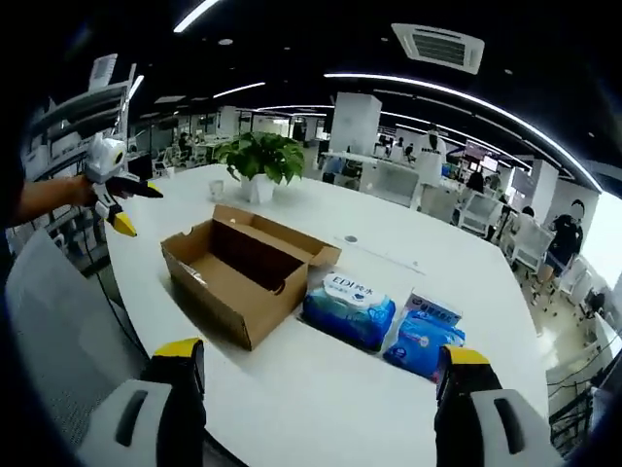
How far away from the viewer does pixel 230,120 sit? Say it as you would aloud.
Five hundred thirteen centimetres

Guess how far pixel 390,249 is from the lens. Say it as you would aloud.
Sixty-one centimetres

Pick the farther one: pixel 338,130 or pixel 478,372.
Pixel 338,130

Given pixel 208,403 and pixel 392,134, return the one closer to the camera.
Pixel 208,403

How far apart are pixel 338,130 and pixel 390,249 in real space, point to point? Say it as you would aloud.
Five hundred twenty-two centimetres

camera to pixel 484,318 distance pls
Say it as you would aloud.
Thirty-eight centimetres

